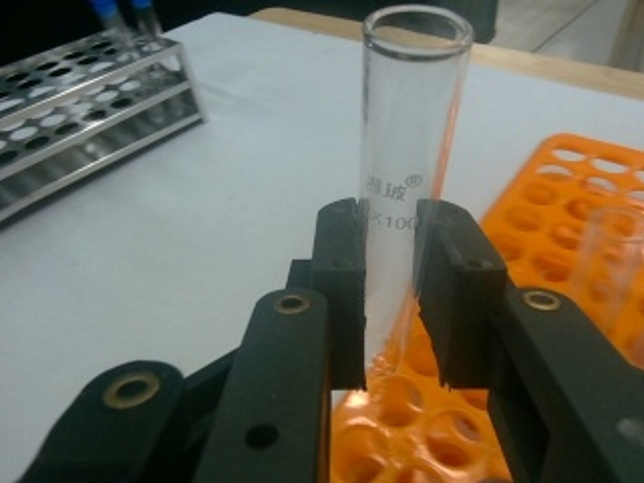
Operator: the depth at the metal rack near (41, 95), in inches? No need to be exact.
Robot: Roughly 13in.
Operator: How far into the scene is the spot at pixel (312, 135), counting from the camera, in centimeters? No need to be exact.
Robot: About 38cm.
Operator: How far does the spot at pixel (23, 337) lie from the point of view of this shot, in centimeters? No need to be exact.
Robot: Estimated at 26cm.
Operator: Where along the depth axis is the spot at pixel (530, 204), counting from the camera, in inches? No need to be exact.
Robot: The spot at pixel (530, 204) sits about 8in away.
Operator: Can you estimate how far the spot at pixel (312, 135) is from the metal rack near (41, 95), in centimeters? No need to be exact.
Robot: Straight line: 20cm.
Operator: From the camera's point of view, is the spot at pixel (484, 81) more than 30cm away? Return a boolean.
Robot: True
